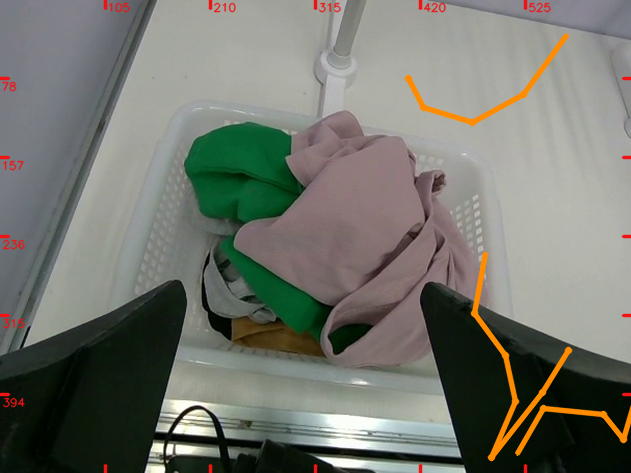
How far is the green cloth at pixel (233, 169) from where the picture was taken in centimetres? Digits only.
36.0
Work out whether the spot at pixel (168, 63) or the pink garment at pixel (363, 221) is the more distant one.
spot at pixel (168, 63)
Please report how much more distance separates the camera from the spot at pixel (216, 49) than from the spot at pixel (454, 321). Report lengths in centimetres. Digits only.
48.2
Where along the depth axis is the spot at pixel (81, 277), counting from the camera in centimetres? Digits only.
43.1
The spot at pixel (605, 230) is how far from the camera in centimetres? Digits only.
56.8
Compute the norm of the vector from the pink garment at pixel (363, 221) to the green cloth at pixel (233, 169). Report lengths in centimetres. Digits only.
12.9
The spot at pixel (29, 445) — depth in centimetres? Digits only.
6.6
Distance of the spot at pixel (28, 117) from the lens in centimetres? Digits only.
43.0
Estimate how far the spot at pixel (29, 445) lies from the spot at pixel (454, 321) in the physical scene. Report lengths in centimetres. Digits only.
10.2
